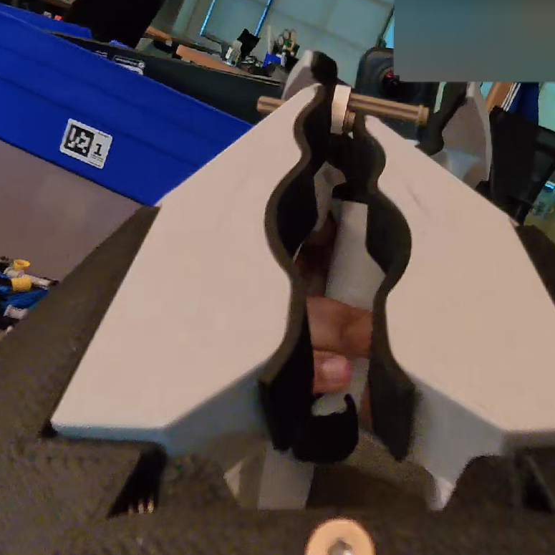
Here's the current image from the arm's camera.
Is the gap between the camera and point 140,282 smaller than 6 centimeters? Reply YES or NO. NO.
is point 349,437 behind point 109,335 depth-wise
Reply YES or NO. YES.
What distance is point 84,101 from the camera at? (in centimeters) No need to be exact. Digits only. 48
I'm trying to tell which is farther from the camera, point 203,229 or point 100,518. point 203,229
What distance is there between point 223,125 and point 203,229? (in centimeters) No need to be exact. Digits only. 38
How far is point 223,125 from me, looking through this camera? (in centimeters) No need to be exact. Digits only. 46
